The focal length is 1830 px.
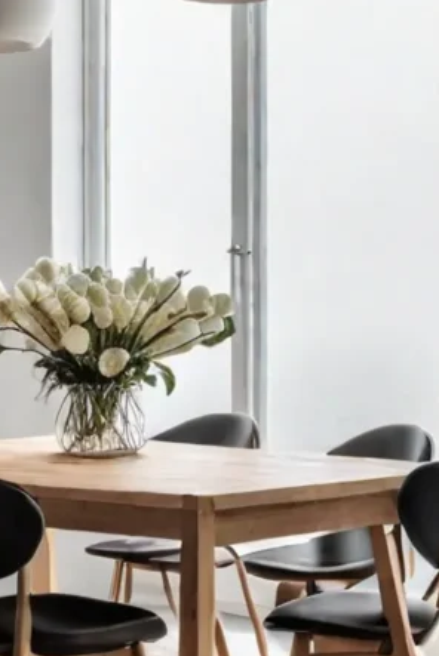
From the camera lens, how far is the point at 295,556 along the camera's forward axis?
4932 mm

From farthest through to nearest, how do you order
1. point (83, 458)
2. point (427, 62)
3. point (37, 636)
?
point (427, 62) → point (83, 458) → point (37, 636)

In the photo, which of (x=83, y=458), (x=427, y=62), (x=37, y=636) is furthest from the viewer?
(x=427, y=62)

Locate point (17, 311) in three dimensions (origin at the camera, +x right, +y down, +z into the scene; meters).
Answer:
(-0.50, -0.04, 4.47)

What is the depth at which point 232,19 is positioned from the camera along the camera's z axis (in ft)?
20.8

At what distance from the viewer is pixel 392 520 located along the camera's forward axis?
13.2ft

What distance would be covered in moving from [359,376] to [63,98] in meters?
1.51

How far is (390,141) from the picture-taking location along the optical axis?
5.92m

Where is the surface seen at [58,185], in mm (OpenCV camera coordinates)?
(-575, -508, 6502)

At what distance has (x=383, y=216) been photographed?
593 cm

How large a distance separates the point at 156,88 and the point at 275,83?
52cm

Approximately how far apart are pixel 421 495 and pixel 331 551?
1.20 metres

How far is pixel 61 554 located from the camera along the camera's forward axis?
6.65 m

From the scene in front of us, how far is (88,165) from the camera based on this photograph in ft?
21.9

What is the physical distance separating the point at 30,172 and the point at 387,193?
1.36 meters

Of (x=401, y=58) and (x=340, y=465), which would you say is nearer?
(x=340, y=465)

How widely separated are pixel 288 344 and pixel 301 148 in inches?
26.1

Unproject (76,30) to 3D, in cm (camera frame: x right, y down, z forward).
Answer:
(-52, -109, 666)

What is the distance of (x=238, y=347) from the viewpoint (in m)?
6.31

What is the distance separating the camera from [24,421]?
21.6ft

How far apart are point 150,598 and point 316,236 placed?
1.52 m

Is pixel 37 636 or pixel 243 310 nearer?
pixel 37 636
